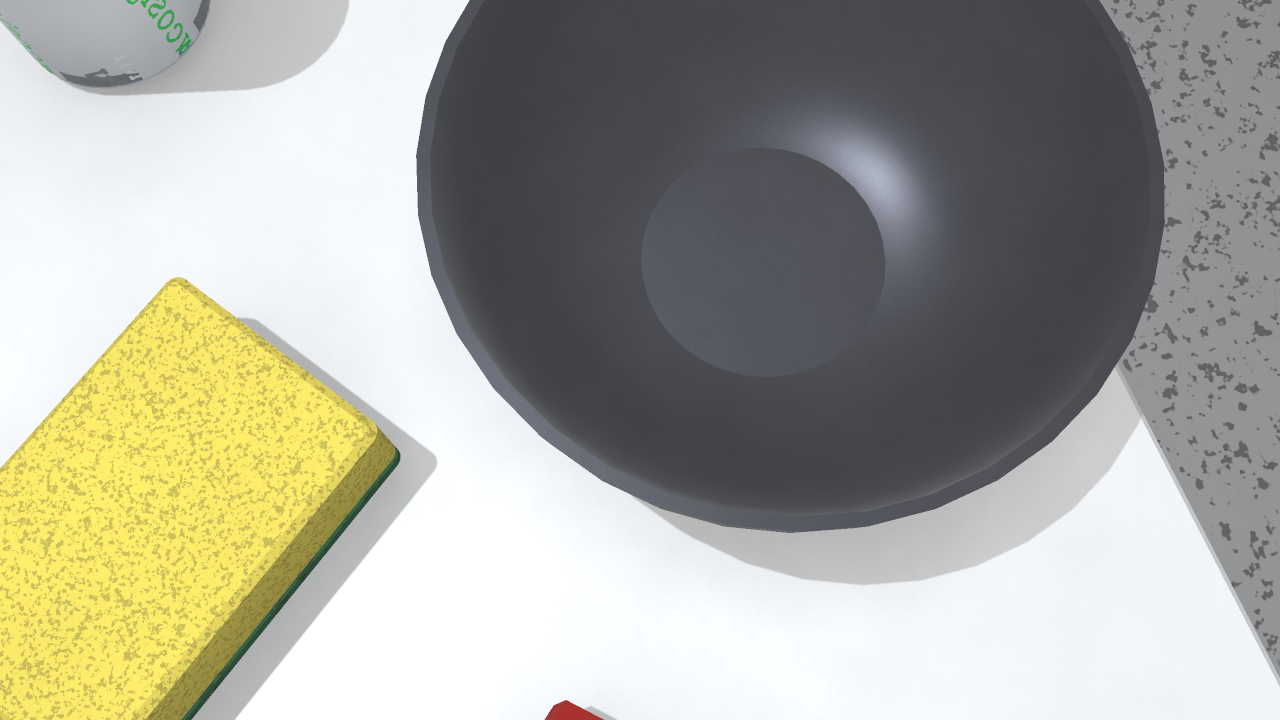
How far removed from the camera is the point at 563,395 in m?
0.294

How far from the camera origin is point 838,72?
1.098 ft

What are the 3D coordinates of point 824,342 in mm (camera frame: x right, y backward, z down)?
(47, -325, -4)

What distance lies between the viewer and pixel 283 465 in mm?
288

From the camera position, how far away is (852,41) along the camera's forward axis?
0.330 m

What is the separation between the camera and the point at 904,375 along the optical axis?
0.317m

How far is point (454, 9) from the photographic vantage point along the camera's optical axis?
1.168 ft

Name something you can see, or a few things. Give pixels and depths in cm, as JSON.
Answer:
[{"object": "bowl", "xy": [792, 239], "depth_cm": 33.2}]

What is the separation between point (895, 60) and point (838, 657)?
15.2cm

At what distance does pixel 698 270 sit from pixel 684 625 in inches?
3.56

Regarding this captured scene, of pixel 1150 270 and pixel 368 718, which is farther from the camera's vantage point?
pixel 368 718

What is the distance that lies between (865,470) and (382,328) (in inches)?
5.07

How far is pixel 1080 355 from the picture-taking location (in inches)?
10.84

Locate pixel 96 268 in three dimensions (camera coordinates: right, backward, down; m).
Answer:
(-0.143, -0.335, -0.024)

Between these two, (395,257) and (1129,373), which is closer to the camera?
(395,257)

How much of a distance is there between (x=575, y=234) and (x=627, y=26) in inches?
2.14

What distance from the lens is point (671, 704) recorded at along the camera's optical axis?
0.304 meters
